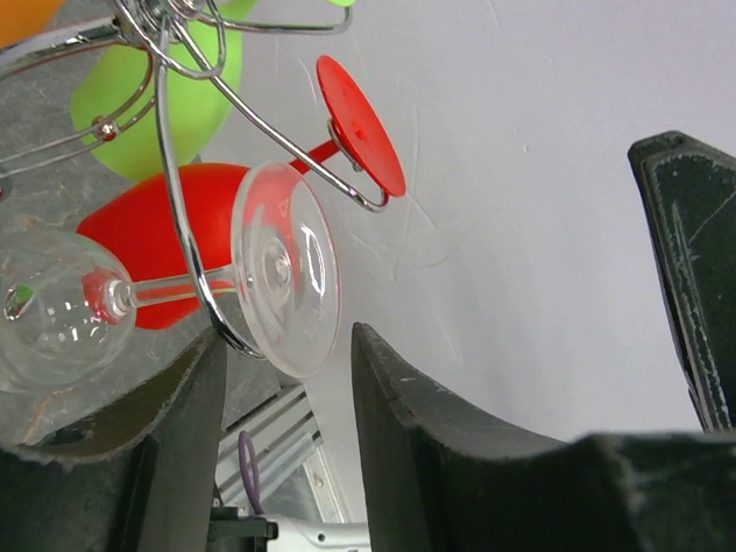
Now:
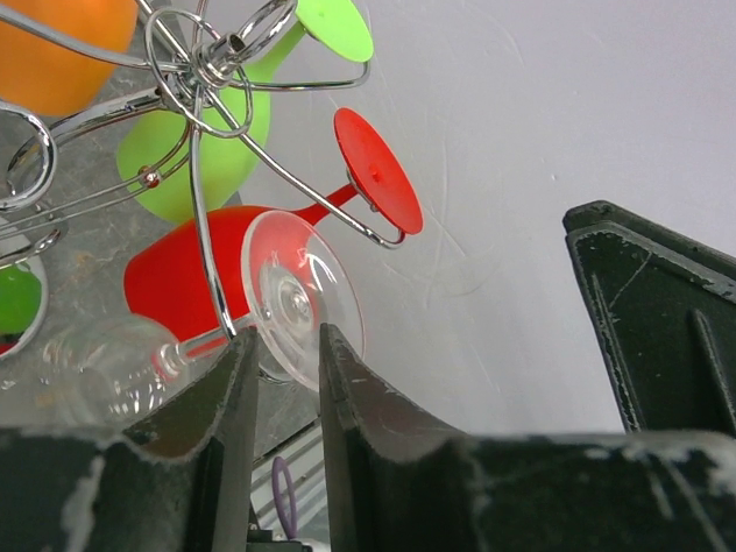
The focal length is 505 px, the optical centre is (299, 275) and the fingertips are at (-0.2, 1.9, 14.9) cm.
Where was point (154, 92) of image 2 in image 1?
[111, 22]
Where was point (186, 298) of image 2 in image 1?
[152, 259]
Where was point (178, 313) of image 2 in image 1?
[140, 269]
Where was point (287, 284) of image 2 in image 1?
[273, 246]
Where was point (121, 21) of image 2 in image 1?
out of view
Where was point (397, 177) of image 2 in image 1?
[379, 136]
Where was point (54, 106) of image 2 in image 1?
out of view
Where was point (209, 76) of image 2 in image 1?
[177, 4]
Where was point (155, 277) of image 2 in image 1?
[113, 240]
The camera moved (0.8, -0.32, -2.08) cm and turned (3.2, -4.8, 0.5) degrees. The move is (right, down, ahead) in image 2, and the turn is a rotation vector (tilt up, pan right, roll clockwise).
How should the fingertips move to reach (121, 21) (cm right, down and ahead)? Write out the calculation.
Same point in image 1: out of view, so can't triangulate
Depth by eye ≈ 26.9 cm
Right of the camera ≈ -9.6 cm
Down from the camera ≈ -13.7 cm
From the fingertips = (right, down, depth) − fingertips = (-9.6, -13.7, 26.9) − (-0.2, 1.9, 14.9) = (-9.4, -15.6, 12.0) cm
Between the fingers? no
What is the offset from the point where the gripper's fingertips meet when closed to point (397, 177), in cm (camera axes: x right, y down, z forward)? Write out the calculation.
Same point in image 1: (379, 136)
Lens distortion: small
Corrected for the turn = (379, 136) rotated by (-3.2, 4.8, -0.5) degrees = (421, 163)
Disparity in x = 421 − 397 = 24 px
Pixels from centre = 421 − 299 = 122 px
Depth = (focal length × move right − pixels from centre × move ahead) ÷ disparity = (505 × 0.8 − 122 × (-2.08)) ÷ 24 = (404 − (-253.76)) ÷ 24 = 657.76 ÷ 24 = 27.4 cm
Right of the camera = (x − centre x) × depth ÷ focal length = (397 − 299) × 27.4 ÷ 505 = 5.3 cm
Down from the camera = (y − centre y) × depth ÷ focal length = (177 − 275) × 27.4 ÷ 505 = -5.3 cm
From the fingertips = (right, down, depth) − fingertips = (5.3, -5.3, 27.4) − (-0.2, 1.9, 14.9) = (5.5, -7.2, 12.5) cm
Between the fingers? no
